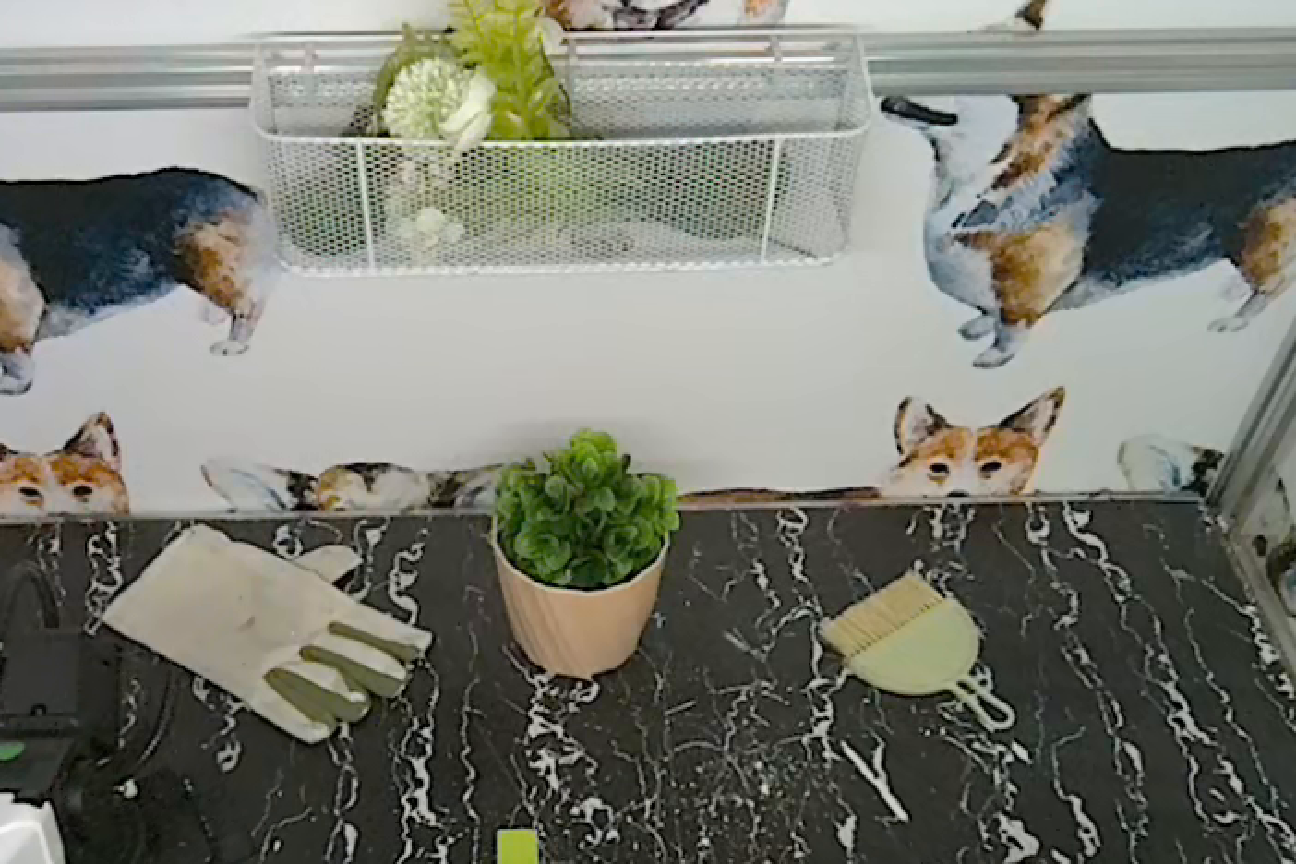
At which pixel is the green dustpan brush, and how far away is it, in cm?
(918, 639), 114.5 cm
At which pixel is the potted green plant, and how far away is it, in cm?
(582, 536), 103.6 cm
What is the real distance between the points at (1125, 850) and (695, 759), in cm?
32.3
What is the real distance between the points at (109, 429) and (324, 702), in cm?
32.6
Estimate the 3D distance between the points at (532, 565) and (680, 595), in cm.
18.9
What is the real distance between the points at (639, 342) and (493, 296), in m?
0.127
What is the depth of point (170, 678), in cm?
113.1
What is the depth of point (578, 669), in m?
1.112
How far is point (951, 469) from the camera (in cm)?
126.5
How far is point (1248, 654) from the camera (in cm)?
114.3
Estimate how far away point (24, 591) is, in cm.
119.7
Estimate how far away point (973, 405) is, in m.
1.212
